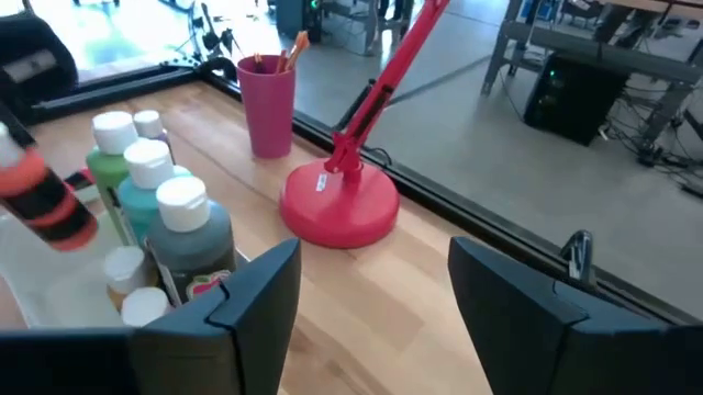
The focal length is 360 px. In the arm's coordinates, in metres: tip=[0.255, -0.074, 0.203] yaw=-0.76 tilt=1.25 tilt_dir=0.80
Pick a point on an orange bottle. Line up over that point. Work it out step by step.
Orange bottle: pixel (37, 198)
Going straight down, the gripper lands: below the image
Offset right in the image ≈ -0.204 m
Offset up in the image ≈ 0.097 m
Image right, in the arm's axes = (cos(yaw), sin(yaw)) = (cos(-0.76), sin(-0.76)) = (0.725, -0.689)
Image up, in the arm's axes = (-sin(yaw), cos(yaw)) = (0.689, 0.725)
Move = offset right × image right + offset up × image up = -0.204 × (0.725, -0.689) + 0.097 × (0.689, 0.725) = (-0.081, 0.211) m
Target = tip + move = (0.255, -0.074) + (-0.081, 0.211) = (0.174, 0.137) m
Length of the move = √((-0.081)² + 0.211²) = 0.226 m
Already lined up (within 0.02 m)? 0.226 ≥ 0.02, so no
